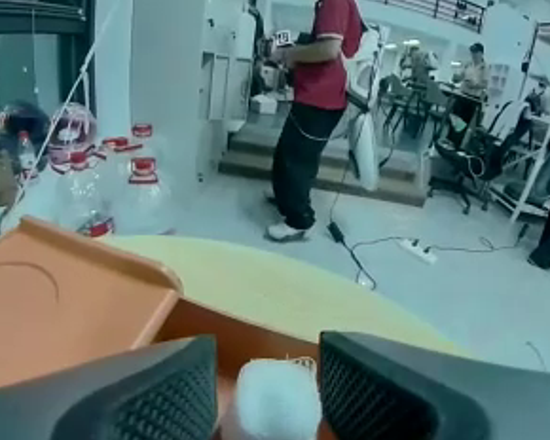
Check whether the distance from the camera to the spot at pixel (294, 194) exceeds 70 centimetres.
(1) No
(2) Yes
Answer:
2
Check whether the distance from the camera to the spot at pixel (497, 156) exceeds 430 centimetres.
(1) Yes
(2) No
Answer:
2
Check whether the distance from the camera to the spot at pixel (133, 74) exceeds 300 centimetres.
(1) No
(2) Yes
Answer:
1
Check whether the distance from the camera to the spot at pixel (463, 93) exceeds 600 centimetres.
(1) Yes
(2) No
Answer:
2
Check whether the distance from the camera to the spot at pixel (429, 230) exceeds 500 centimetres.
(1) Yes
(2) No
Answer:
2
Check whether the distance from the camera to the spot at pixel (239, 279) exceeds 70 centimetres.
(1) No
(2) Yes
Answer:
1
